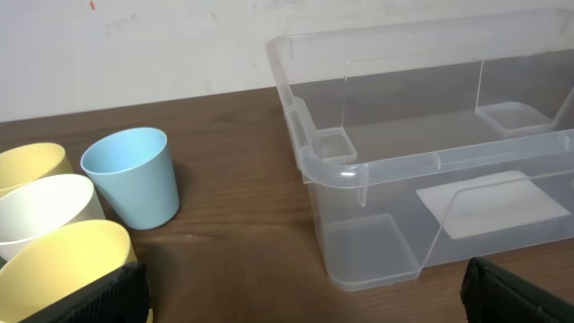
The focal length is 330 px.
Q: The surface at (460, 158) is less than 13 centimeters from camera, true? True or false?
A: false
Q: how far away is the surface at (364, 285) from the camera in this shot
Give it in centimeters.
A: 26.2 centimeters
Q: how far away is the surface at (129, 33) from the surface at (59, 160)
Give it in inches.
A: 11.4 inches
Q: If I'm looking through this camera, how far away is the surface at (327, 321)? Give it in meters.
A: 0.248 meters
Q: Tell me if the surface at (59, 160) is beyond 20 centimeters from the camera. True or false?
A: true
